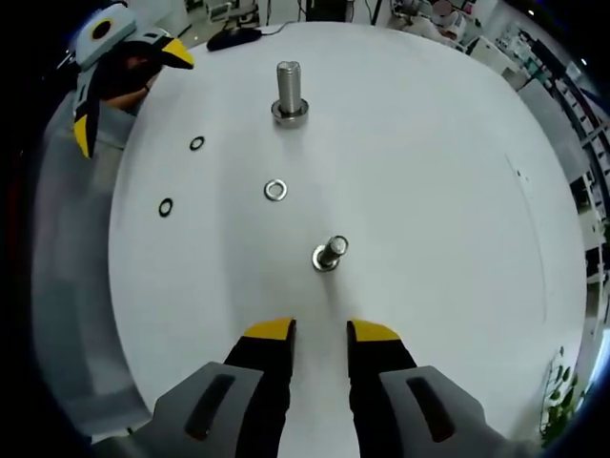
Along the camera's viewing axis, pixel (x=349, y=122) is 18.1 centimetres out.
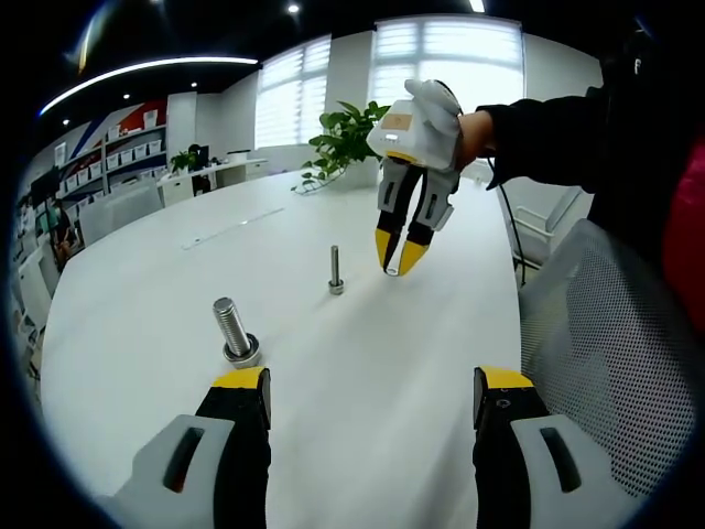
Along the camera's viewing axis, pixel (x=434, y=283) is 31.9 centimetres out.
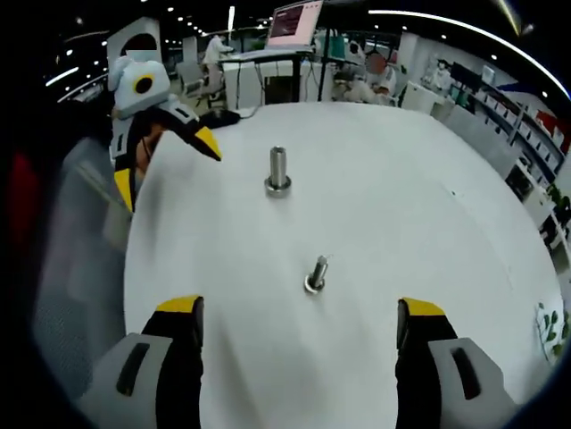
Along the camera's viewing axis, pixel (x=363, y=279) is 18.5 centimetres out.
